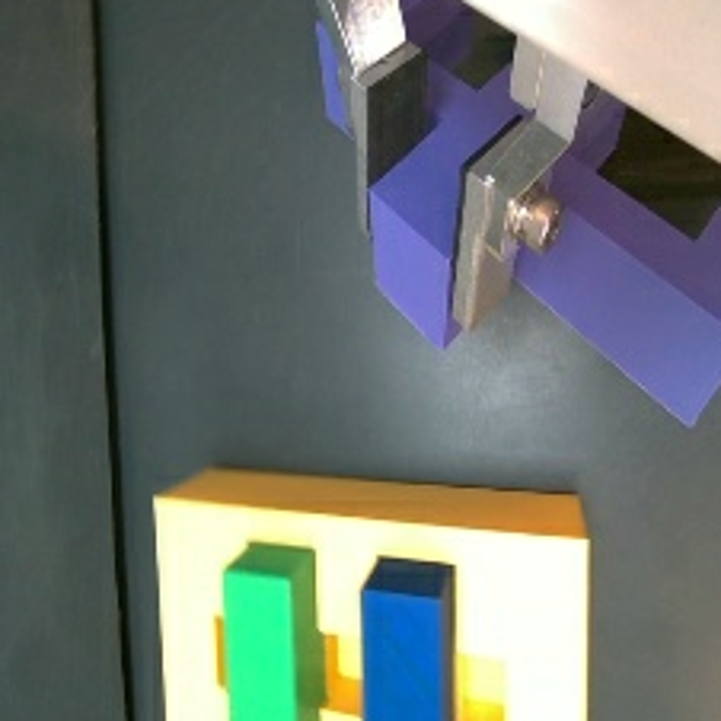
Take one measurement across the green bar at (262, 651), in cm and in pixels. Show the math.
True size ≈ 4.5 cm
Endpoints: (226, 653), (319, 649)
Apparent size = √((319 - 226)² + (653 - 649)²) = 93 px
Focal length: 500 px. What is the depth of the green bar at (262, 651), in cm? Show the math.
Depth = focal length · true size / apparent size = 500 · 4.5 / 93 = 24.2 cm
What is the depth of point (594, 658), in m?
0.28
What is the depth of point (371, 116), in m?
0.14
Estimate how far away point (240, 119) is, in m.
0.31
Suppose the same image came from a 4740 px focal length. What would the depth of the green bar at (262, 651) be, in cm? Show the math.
Depth = focal length · true size / apparent size = 4740 · 4.5 / 93 = 229.4 cm
